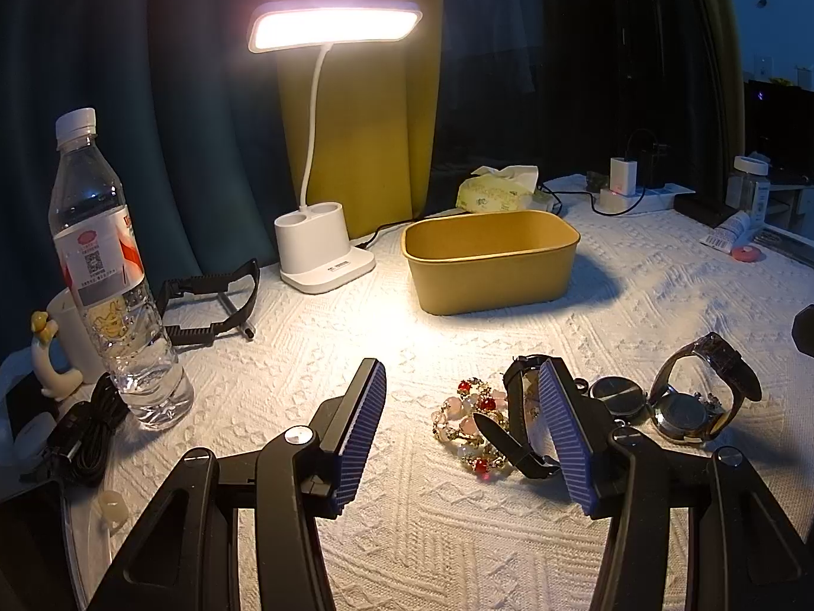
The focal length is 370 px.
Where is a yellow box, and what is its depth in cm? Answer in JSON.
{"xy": [467, 263], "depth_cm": 29.6}
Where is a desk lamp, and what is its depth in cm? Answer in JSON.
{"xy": [319, 260], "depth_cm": 40.6}
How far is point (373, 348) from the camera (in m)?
0.284
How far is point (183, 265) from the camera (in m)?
0.365
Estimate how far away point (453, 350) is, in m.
0.278
